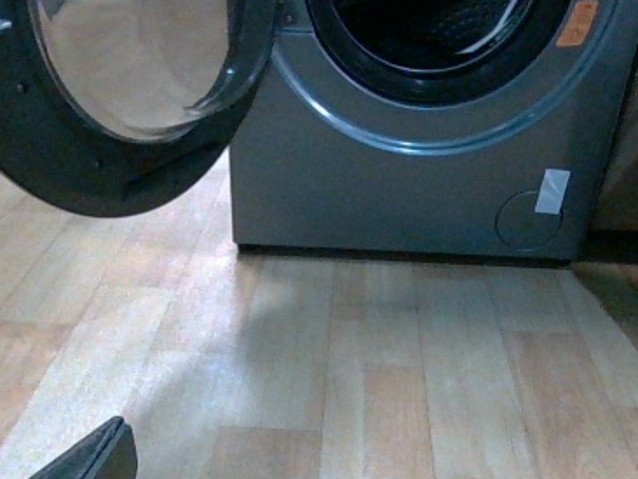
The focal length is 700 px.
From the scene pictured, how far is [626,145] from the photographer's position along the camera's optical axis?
1.038 m

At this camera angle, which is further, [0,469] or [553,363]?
[553,363]

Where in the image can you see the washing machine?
(400, 188)

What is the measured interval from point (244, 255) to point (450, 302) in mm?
376

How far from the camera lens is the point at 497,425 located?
88.3cm

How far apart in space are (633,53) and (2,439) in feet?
3.175

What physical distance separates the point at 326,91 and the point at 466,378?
0.457m

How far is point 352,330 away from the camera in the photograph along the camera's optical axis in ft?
3.486

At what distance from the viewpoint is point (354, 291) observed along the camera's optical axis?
1.165 metres

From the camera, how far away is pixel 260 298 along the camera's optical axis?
1126 millimetres

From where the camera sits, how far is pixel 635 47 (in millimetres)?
974

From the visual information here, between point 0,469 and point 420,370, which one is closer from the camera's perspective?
point 0,469

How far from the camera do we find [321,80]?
1.021m

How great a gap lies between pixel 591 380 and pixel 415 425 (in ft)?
0.959

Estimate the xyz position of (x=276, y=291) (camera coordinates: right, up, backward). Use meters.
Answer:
(-0.070, -0.088, -1.151)

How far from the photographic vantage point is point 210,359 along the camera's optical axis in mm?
978

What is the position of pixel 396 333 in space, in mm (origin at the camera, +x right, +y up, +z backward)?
(120, -145, -1060)
